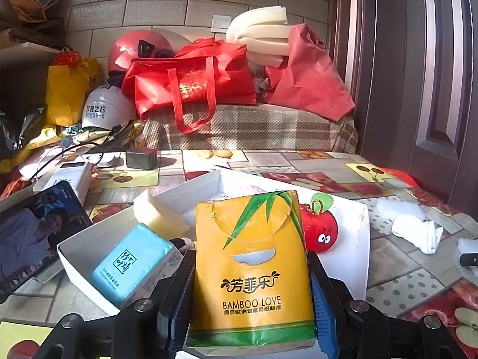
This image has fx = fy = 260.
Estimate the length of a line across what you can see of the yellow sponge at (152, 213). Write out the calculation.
True span ≈ 6.5 cm
Opposite edges: (134, 198), (181, 237)
Span in the image = √((181 − 134)² + (237 − 198)²) = 61 px
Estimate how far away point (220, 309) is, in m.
0.092
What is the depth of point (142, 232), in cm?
20.6
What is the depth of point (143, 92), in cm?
68.0
